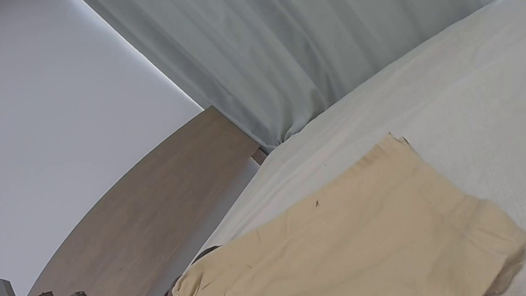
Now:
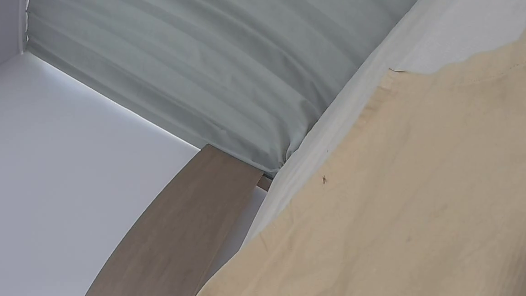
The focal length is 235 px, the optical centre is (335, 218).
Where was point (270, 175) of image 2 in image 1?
[266, 149]
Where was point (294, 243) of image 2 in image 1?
[285, 251]
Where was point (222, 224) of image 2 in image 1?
[211, 189]
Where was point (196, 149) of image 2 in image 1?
[200, 108]
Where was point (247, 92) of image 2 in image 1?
[263, 67]
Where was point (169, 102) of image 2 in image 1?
[183, 57]
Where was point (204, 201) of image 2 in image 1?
[198, 162]
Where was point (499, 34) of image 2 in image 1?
[474, 148]
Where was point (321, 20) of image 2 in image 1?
[351, 19]
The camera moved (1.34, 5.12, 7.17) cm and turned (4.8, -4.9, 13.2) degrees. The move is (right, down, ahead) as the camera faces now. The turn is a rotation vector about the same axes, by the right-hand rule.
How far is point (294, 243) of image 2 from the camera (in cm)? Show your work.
In image 1: (285, 251)
Lens distortion: small
With the camera's turn undone = (285, 251) rotated by (-4.8, 4.9, -13.2) degrees = (316, 279)
Parallax in y = 279 - 243 = 36 px
Pixels from centre = 279 - 218 = 61 px
Depth = (focal length · move down - pixels from centre · move ahead) / parallax = (235 · 5.12 - 61 · 7.17) / 36 = (1203.2 - 437.37) / 36 = 765.83 / 36 = 21.3 cm
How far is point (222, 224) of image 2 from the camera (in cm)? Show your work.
In image 1: (211, 189)
Lens distortion: too large to triangulate
Depth by eye ≈ 105.8 cm
